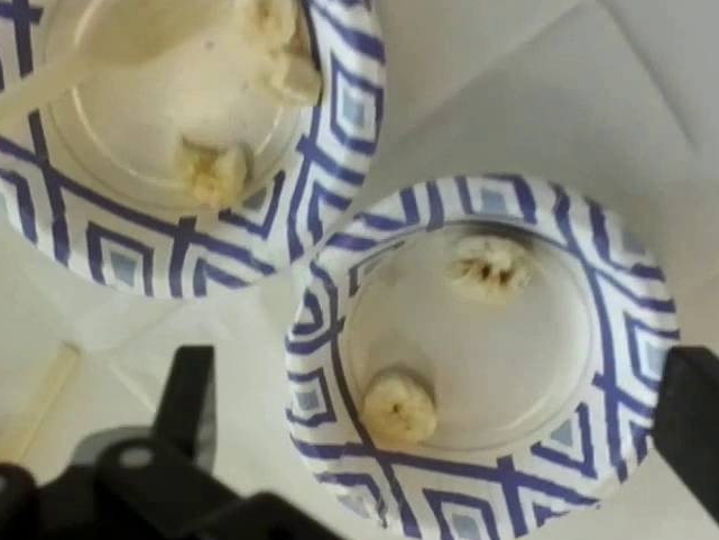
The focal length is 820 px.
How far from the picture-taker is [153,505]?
3.99 inches

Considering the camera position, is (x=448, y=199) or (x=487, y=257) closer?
(x=448, y=199)

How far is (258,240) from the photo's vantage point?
0.970 ft

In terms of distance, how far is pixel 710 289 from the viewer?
341 millimetres

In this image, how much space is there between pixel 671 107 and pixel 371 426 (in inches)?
6.40

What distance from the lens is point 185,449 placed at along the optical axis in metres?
0.12

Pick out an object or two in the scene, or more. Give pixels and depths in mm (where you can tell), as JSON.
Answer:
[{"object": "pale fork", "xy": [5, 110]}, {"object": "bowl", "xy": [122, 256], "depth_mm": 290}]

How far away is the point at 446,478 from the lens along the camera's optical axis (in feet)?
1.05

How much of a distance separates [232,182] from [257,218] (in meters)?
0.02

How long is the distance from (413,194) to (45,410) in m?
0.20

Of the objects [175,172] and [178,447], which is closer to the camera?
[178,447]

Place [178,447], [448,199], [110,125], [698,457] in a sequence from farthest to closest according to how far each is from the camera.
1. [110,125]
2. [448,199]
3. [698,457]
4. [178,447]

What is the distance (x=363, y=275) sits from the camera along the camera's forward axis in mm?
307

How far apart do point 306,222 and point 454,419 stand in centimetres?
10.7

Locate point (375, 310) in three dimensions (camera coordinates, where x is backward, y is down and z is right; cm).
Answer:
(-32.4, 1.6, 0.6)

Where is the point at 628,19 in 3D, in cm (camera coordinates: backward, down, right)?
(-30.7, -8.9, 9.5)

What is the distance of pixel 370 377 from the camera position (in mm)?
329

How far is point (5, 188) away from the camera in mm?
278
